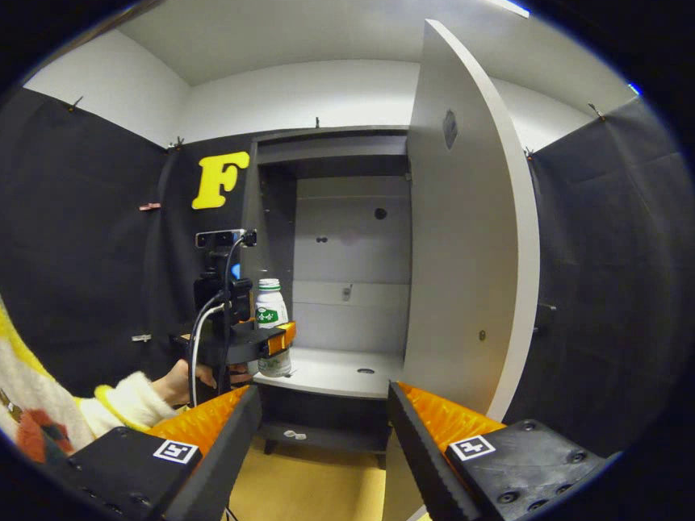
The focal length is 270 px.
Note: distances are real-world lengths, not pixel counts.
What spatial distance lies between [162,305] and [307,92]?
4.359 ft

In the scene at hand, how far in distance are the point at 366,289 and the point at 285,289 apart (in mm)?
211

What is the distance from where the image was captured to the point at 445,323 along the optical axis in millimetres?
236

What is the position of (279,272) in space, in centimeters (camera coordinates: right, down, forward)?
(-16.7, 3.2, 62.0)

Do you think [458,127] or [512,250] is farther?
[458,127]

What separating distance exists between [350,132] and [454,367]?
52.9 centimetres

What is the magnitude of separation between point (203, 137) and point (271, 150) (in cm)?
92.6

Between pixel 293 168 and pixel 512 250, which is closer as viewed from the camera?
pixel 512 250

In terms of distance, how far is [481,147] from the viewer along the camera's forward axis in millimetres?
145

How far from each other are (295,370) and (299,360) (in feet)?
0.198

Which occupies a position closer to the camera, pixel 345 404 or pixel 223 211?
pixel 345 404

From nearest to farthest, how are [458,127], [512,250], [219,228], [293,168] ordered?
[512,250] < [458,127] < [293,168] < [219,228]

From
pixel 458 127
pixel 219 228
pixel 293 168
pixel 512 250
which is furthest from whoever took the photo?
pixel 219 228

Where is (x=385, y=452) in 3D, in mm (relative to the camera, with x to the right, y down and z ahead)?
(98, 473, 412)

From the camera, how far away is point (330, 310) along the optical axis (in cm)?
67.4

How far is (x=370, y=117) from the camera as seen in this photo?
991 mm

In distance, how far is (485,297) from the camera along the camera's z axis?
0.152 m

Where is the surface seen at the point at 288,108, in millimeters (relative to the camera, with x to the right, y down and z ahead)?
(-267, -860, 1047)

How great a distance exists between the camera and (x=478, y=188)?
162 millimetres

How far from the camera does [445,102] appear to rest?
0.197 m

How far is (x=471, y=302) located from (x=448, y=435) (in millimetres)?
116

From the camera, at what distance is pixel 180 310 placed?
0.832 m

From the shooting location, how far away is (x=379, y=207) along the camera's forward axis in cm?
69.9
